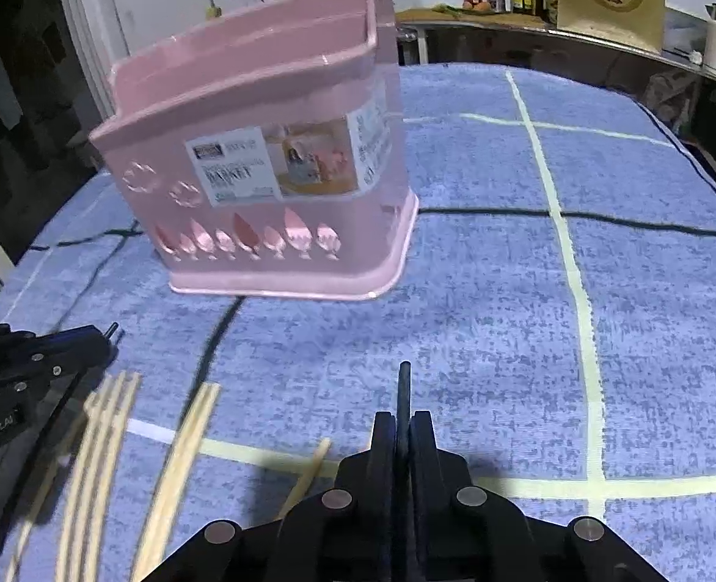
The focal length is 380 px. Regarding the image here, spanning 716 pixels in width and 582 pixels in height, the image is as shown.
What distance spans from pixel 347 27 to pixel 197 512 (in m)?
0.204

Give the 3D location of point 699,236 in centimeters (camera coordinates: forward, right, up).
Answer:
(16.2, 21.1, 4.2)

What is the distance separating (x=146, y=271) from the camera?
0.235 m

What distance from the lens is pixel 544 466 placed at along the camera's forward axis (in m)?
0.107

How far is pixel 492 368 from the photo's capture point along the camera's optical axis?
0.137m

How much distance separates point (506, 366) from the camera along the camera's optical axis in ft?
0.447

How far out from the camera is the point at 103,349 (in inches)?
7.02

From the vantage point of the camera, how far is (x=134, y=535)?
11.4 cm

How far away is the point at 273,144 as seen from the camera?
0.131 meters

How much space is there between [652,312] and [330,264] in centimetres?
15.5

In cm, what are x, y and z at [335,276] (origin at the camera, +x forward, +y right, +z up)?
(17.7, -1.1, 0.7)

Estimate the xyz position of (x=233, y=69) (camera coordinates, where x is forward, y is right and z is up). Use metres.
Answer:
(0.151, -0.062, 0.107)

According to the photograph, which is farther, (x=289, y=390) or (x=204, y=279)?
(x=204, y=279)

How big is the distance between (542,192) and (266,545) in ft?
0.766

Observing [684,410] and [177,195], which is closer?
[684,410]

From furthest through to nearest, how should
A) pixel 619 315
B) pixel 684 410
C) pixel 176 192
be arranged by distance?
1. pixel 176 192
2. pixel 619 315
3. pixel 684 410

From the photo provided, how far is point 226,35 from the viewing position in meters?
0.178

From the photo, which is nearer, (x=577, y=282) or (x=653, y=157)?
(x=577, y=282)

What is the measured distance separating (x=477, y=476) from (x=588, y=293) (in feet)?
0.330

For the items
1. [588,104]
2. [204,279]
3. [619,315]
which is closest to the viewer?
[619,315]

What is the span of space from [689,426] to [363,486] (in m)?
0.130

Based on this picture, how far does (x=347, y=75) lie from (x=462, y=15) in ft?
3.393

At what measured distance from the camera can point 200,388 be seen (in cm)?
15.9
